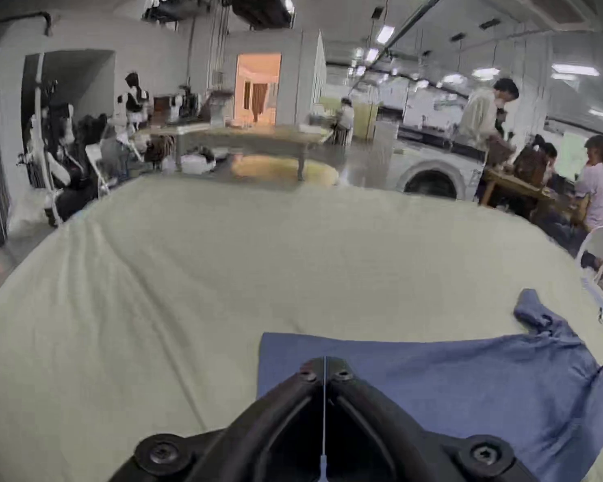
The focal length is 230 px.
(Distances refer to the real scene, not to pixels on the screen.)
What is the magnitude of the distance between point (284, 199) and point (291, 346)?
19.57 inches

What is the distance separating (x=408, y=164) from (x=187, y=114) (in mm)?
2434

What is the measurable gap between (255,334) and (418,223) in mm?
551

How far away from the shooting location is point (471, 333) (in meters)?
0.276

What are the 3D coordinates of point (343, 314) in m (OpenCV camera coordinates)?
(0.058, 0.104, 0.309)

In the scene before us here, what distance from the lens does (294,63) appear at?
4.642 metres

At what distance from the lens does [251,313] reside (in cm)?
30.1

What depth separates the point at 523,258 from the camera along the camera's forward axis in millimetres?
491

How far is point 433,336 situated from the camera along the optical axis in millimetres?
276

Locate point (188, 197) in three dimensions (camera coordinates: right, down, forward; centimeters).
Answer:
(-34.4, -13.6, 65.2)

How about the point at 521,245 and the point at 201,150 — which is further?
the point at 201,150

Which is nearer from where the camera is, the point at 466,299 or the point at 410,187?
the point at 466,299

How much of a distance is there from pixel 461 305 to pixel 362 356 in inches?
8.79

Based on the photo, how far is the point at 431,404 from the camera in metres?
0.189

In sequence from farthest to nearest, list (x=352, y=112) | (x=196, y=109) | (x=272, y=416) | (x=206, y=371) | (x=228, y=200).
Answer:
(x=352, y=112)
(x=196, y=109)
(x=228, y=200)
(x=206, y=371)
(x=272, y=416)

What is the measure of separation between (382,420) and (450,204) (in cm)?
102.9

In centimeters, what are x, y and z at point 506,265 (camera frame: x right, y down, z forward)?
(53.9, 5.7, 45.0)

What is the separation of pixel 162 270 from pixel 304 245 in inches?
10.76

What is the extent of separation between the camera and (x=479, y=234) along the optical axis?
0.607m

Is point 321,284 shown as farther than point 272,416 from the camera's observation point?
Yes

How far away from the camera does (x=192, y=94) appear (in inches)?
86.68

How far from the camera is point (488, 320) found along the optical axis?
297mm

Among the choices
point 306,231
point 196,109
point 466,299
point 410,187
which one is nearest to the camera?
point 466,299
